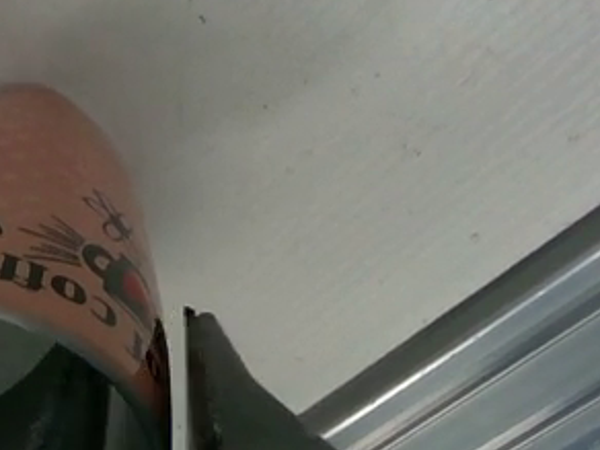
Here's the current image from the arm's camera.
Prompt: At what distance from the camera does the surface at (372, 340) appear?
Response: That's 22.8 cm.

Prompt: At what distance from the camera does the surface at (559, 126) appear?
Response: That's 19.8 cm.

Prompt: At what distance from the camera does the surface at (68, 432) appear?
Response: That's 8.7 cm.

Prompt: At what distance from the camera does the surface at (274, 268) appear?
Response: That's 21.0 cm.

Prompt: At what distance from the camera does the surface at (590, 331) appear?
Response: That's 23.2 cm.

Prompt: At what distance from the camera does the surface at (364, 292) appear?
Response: That's 21.9 cm.

